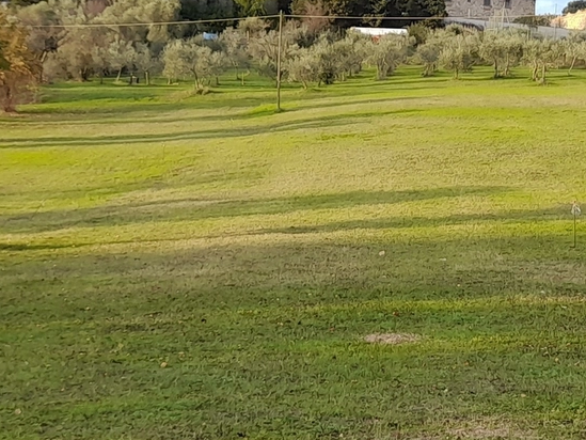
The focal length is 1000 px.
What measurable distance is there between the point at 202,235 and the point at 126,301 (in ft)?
27.9

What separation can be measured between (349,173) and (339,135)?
29.0ft

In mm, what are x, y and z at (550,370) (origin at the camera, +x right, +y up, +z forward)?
(2923, -1696, 11265)

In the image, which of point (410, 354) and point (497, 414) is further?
point (410, 354)

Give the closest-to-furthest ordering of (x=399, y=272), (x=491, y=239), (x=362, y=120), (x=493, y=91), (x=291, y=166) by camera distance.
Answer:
(x=399, y=272)
(x=491, y=239)
(x=291, y=166)
(x=362, y=120)
(x=493, y=91)

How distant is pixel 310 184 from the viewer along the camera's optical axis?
108 ft

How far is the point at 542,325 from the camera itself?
13.8 metres

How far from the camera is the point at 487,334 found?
43.6ft

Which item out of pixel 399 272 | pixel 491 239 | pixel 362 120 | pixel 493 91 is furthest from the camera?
pixel 493 91

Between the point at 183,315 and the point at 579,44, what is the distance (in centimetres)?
6789

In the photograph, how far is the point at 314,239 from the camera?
76.6ft

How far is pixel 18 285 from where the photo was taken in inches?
734

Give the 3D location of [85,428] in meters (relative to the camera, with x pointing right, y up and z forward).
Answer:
(-1.83, -1.85, 9.19)

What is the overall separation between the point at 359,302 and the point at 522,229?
9.28 meters

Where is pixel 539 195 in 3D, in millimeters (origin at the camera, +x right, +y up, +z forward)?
(7276, 708, 29058)

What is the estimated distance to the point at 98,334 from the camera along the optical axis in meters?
14.1

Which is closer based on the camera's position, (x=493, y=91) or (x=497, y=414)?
(x=497, y=414)

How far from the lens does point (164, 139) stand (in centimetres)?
4589

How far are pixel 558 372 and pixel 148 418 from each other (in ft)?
15.1

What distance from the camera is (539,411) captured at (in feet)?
31.2

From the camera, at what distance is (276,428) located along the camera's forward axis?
29.8 feet

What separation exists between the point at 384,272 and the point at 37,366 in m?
8.04

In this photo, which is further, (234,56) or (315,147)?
(234,56)
